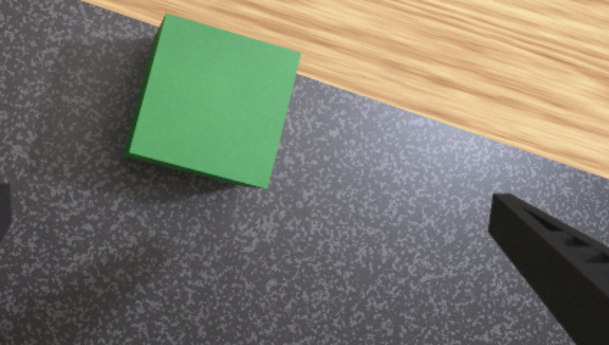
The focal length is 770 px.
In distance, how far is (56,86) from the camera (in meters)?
0.246

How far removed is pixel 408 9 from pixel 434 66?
0.023 metres

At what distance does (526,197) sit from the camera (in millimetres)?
293

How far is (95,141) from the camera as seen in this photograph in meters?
0.249

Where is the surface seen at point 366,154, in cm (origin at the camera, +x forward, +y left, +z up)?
(27.6, -2.2, 0.7)

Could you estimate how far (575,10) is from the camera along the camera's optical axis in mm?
299

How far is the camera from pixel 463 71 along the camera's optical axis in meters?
0.286

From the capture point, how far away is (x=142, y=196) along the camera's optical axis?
25.4cm

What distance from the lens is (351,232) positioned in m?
0.274

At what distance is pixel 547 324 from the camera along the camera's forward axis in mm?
295

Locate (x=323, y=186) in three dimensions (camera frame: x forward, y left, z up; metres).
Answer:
(0.271, -0.006, -0.005)
